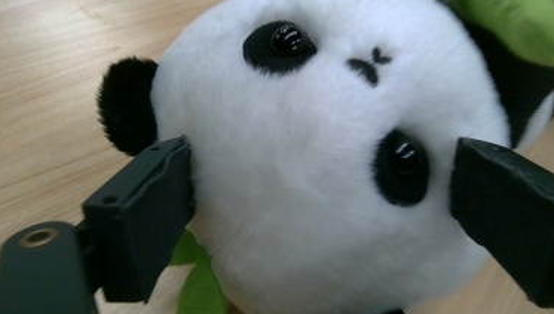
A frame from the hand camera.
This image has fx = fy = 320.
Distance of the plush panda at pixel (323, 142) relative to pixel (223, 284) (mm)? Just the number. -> 55
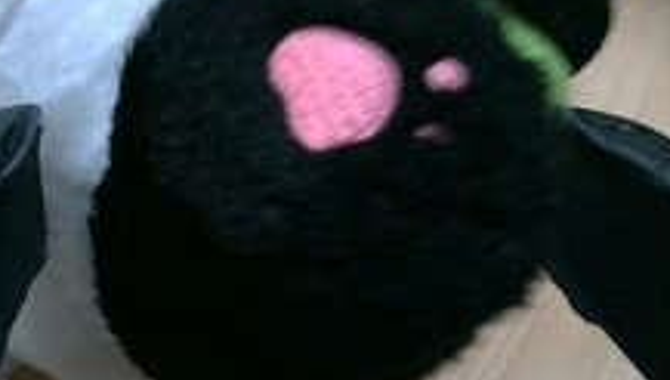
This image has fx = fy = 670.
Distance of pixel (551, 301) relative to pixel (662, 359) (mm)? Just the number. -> 139
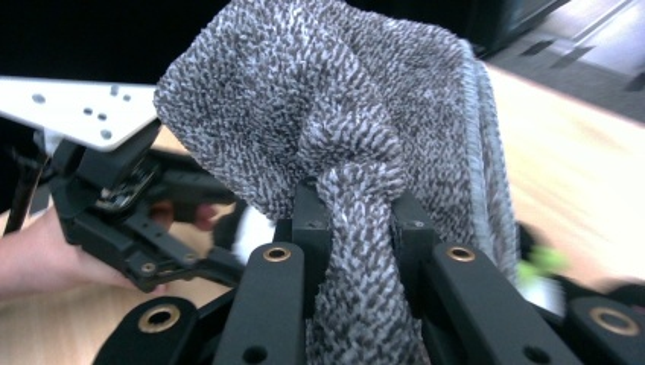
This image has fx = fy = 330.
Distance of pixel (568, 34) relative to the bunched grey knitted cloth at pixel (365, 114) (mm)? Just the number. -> 1863
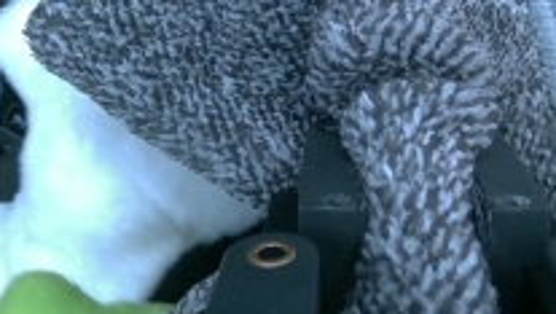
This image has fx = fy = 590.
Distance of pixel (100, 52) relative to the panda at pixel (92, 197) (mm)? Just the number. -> 49
